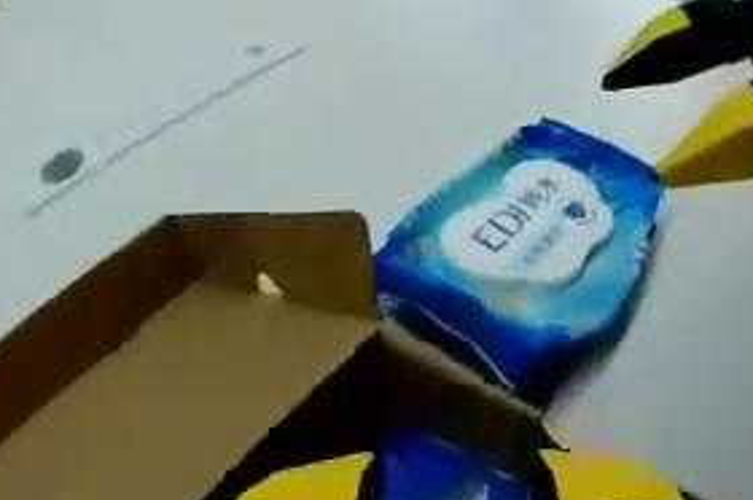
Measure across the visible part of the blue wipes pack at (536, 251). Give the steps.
True size ≈ 12.1 cm
Edge pixels: (437, 191), (628, 307)
Size in the image = √((628 - 437)² + (307 - 191)²) = 223 px
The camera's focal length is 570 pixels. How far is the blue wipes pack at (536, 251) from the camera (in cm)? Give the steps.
Distance = focal length · true size / size in the image = 570 · 12.1 / 223 = 30.9 cm
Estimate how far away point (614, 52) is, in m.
0.549
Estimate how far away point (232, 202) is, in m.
0.350
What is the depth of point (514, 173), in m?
0.339
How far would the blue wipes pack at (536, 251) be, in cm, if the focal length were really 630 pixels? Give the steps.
Distance = focal length · true size / size in the image = 630 · 12.1 / 223 = 34.2 cm
